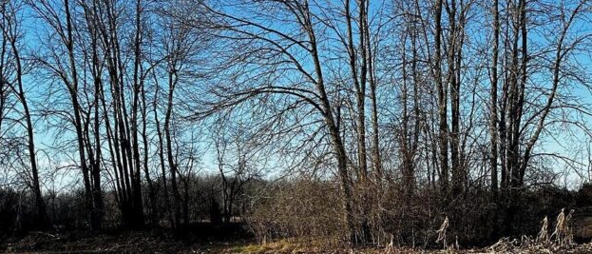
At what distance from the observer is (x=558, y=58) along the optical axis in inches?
724

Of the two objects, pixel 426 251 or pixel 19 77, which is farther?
pixel 19 77

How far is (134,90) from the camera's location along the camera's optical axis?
105ft

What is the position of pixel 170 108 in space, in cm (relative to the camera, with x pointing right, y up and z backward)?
(-435, 64, -3126)

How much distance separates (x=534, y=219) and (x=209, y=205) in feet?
72.2

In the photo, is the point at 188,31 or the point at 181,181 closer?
the point at 188,31

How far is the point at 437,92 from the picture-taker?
17.8 m

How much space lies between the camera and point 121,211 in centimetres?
3255

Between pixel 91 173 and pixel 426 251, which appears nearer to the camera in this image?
pixel 426 251

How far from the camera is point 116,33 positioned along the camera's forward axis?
31.5 meters

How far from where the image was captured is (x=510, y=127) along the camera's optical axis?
18.6 m

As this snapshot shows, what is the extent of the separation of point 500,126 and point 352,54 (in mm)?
3626

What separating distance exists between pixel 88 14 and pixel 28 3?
6.77 ft

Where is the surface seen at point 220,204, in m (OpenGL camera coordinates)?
(-3.57, -3.76, -42.85)

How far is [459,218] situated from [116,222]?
2102 centimetres

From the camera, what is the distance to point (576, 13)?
18710 mm

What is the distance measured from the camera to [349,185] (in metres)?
17.3

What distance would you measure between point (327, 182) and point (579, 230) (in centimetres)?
1227

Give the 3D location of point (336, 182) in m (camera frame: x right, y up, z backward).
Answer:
(0.85, -1.14, -17.69)

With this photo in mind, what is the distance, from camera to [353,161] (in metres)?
18.2

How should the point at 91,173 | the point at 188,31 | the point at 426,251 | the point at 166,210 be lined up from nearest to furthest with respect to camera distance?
the point at 426,251 < the point at 188,31 < the point at 91,173 < the point at 166,210

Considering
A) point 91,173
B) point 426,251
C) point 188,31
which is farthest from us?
point 91,173

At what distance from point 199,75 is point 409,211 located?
5714 mm
